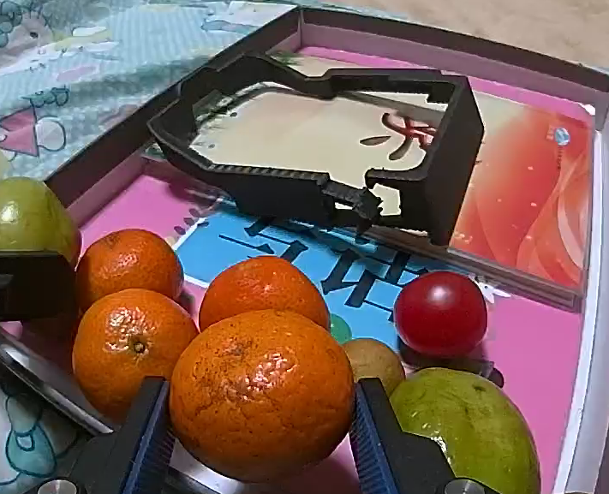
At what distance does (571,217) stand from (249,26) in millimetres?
292

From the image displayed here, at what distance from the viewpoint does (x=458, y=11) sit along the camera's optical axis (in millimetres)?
451

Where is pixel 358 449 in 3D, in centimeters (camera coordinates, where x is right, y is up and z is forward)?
(1.2, -4.2, 10.4)

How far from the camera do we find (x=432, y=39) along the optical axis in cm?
32.4

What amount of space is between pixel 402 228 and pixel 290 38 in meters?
0.205

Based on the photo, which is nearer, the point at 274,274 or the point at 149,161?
the point at 274,274

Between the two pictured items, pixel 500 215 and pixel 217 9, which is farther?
pixel 217 9

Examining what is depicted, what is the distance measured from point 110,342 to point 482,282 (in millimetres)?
136

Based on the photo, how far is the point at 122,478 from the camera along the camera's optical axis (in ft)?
0.250

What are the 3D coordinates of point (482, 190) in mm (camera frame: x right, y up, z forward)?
(78, 25, 223)

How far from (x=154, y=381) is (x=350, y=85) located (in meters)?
0.217

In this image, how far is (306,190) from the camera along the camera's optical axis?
0.200m

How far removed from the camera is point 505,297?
190mm

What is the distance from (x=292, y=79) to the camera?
28.4cm

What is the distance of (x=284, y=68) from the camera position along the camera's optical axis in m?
0.283

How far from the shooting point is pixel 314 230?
0.218 meters

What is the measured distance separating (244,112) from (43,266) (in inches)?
6.48

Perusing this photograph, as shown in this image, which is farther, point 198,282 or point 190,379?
point 198,282

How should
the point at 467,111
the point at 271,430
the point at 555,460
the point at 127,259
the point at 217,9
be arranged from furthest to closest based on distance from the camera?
the point at 217,9 → the point at 467,111 → the point at 127,259 → the point at 555,460 → the point at 271,430

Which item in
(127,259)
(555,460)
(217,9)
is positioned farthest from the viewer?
(217,9)

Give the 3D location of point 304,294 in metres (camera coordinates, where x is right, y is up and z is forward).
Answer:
(0.000, -0.014, 0.151)

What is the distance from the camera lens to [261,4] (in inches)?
16.91

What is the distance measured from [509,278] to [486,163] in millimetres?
69
